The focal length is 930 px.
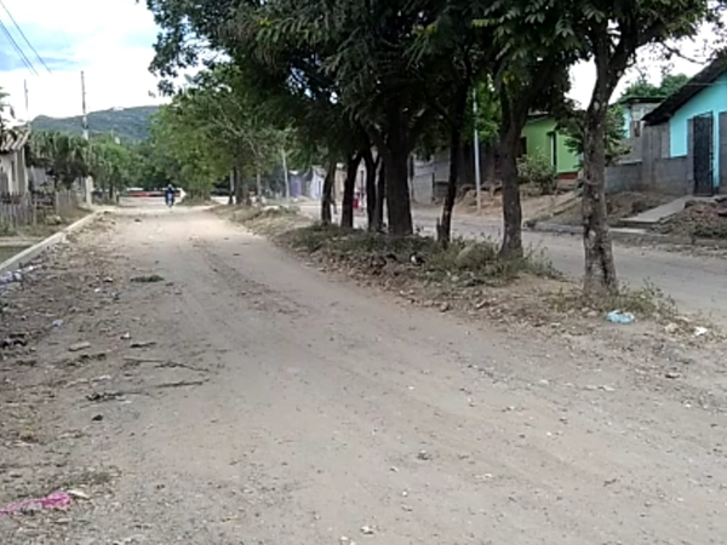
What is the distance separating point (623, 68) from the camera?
10.2 meters

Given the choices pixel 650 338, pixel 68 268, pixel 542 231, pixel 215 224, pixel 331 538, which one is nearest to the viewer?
pixel 331 538

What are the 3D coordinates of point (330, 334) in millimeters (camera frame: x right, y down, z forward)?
(-334, 627, 9367)

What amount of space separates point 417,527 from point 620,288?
7075 millimetres

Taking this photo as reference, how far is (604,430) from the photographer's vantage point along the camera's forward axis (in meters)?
5.65

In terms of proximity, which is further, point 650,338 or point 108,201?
point 108,201

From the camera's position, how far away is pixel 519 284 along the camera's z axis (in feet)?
38.0

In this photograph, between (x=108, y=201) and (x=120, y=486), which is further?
(x=108, y=201)

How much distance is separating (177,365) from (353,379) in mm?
1749

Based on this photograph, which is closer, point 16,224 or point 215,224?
point 16,224

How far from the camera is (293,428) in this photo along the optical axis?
5.86m

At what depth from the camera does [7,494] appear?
482 cm

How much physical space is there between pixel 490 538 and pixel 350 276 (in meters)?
10.9

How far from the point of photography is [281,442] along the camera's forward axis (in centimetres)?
554

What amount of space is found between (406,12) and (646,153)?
17343 millimetres

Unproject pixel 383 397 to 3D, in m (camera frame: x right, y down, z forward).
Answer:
(0.14, 0.89, 6.59)

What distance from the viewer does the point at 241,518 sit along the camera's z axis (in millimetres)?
4355

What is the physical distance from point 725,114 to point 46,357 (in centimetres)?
2003

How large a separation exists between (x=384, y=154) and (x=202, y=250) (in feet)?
18.7

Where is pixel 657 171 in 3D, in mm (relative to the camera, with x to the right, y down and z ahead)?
(8663, -2983, 27300)

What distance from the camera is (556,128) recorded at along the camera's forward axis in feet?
59.1

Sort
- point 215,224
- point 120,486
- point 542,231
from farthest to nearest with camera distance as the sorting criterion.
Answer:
point 215,224 → point 542,231 → point 120,486

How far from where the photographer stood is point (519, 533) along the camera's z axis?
409 cm
